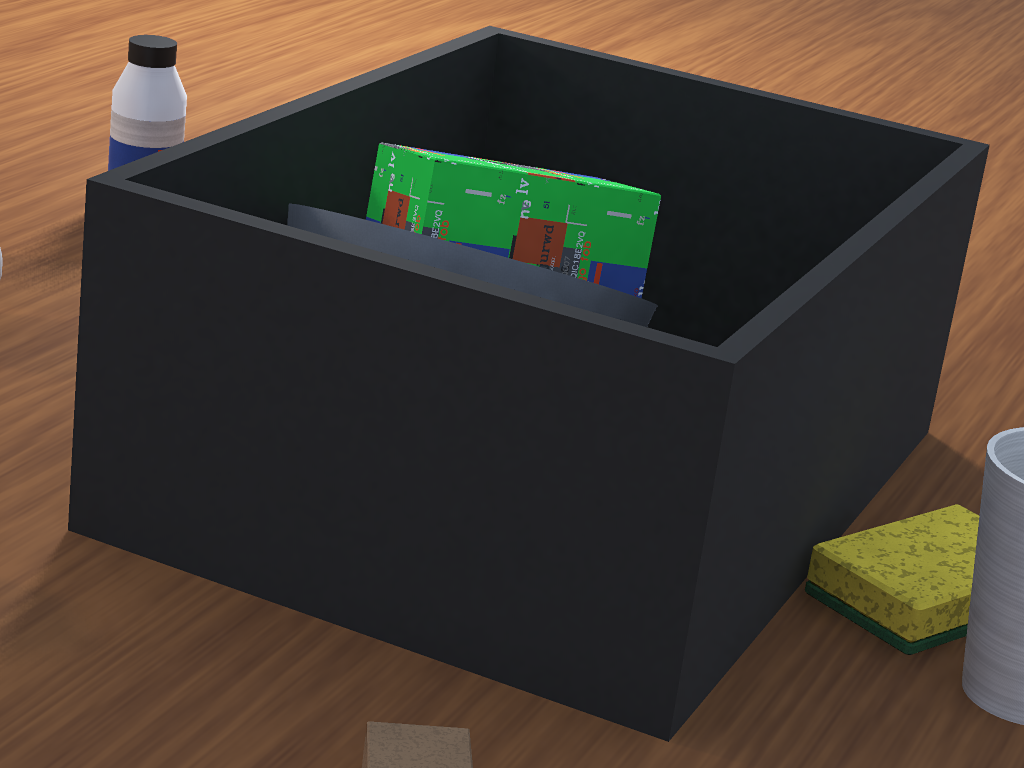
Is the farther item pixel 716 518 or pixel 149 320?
pixel 149 320

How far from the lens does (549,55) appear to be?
128.9 centimetres

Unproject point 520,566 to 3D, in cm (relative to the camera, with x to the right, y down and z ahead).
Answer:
(0.4, 7.6, 93.6)

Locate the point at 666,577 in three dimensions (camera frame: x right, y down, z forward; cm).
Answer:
(6.2, 7.8, 90.8)

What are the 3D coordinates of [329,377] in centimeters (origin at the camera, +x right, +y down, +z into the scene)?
(-7.7, -0.3, 94.8)

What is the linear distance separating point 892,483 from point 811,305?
0.908ft

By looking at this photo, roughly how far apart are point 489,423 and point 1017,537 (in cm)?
22.8

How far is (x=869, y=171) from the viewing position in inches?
48.35

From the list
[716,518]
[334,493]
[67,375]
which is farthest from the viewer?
[67,375]

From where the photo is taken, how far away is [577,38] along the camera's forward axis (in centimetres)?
201.7

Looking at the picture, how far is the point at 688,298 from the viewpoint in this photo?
129.8cm

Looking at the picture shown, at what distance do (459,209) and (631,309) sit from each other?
0.092 metres

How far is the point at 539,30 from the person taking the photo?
79.81 inches

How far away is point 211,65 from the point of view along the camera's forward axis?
5.864 feet

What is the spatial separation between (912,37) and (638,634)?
138.2cm

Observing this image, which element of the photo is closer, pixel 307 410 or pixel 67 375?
pixel 307 410

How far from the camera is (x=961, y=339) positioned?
4.658 feet

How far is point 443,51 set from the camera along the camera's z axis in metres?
1.245

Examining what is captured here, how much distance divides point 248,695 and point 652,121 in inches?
19.05

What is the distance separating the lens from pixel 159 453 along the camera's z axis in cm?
100.0

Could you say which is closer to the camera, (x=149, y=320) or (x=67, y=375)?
(x=149, y=320)

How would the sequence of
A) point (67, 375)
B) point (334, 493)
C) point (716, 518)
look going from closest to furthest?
point (716, 518), point (334, 493), point (67, 375)

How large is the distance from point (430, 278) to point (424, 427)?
0.065 meters
